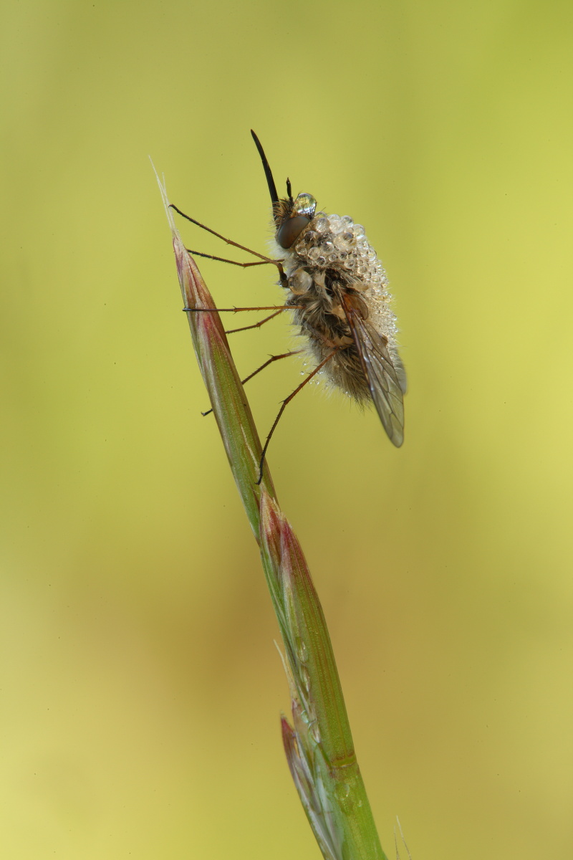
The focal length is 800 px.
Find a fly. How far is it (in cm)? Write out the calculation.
Position in the image: (331, 304)
Edges: (251, 130), (397, 446)
Span in the image = sqrt((397 - 251)^2 + (446 - 130)^2) = 348 px
Actual span: about 1.3 cm
Distance = focal length * actual span / span in the image = 800 * 1.3 / 348 = 3.0 cm
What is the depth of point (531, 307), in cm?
4.3
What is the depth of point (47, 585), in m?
0.039
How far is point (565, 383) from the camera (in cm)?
4.2
